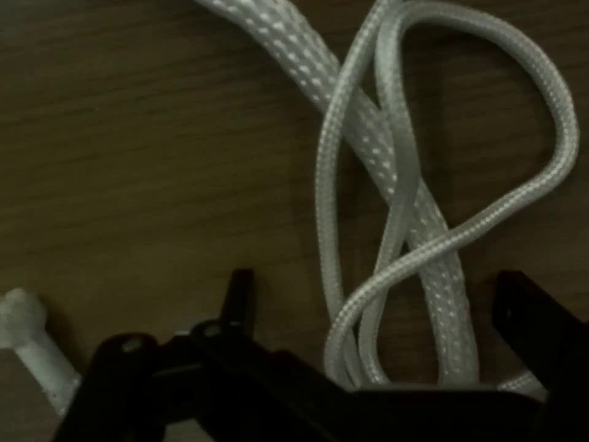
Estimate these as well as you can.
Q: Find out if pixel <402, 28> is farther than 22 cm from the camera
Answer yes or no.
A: no
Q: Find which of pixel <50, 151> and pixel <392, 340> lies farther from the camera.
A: pixel <392, 340>
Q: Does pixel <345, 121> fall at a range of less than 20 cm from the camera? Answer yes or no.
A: yes
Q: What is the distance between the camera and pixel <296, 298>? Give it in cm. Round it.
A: 15 cm
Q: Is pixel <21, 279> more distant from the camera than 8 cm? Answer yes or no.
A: yes
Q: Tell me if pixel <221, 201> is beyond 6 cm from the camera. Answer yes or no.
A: yes
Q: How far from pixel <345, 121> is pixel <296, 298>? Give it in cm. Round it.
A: 6 cm
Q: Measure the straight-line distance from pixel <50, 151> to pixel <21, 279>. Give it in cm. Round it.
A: 5 cm
